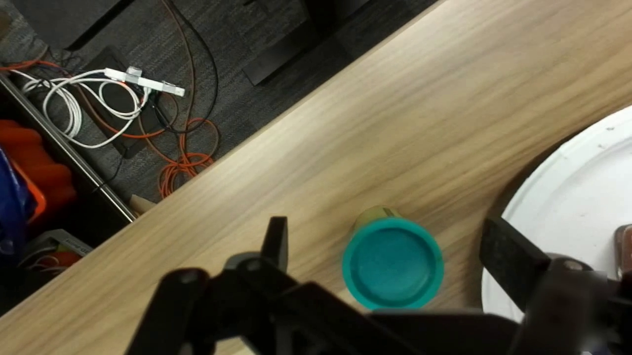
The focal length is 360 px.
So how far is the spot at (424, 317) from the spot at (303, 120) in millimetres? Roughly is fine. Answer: 156
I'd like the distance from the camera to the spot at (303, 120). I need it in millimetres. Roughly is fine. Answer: 227
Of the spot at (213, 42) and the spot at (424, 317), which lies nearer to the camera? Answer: spot at (424, 317)
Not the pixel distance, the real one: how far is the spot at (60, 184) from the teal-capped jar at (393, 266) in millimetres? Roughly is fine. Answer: 1364
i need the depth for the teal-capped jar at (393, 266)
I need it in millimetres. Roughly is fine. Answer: 187
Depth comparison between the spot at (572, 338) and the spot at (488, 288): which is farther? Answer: spot at (488, 288)
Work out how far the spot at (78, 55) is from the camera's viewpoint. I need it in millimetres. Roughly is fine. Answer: 1316
